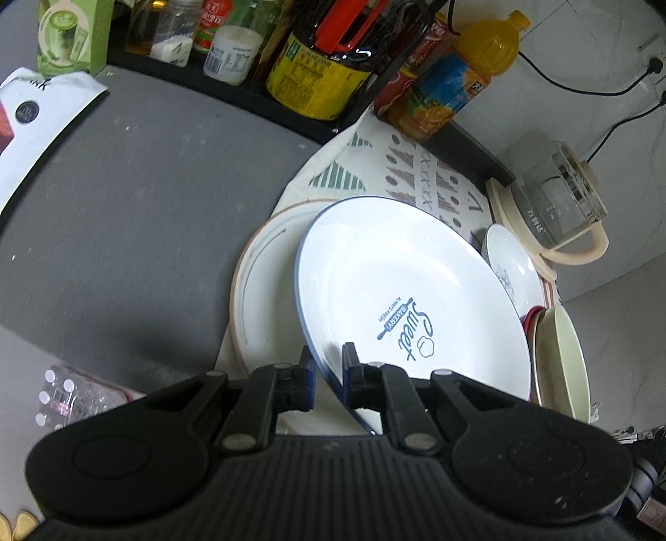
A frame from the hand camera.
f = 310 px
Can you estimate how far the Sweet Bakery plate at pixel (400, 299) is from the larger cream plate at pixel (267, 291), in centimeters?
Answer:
9.4 cm.
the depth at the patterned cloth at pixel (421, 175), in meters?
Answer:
0.418 m.
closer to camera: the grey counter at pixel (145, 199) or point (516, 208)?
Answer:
The grey counter at pixel (145, 199).
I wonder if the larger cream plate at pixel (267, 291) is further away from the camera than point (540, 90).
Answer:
No.
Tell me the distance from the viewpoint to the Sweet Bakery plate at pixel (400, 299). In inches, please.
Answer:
8.7 in.
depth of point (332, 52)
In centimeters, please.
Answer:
24.3 cm.
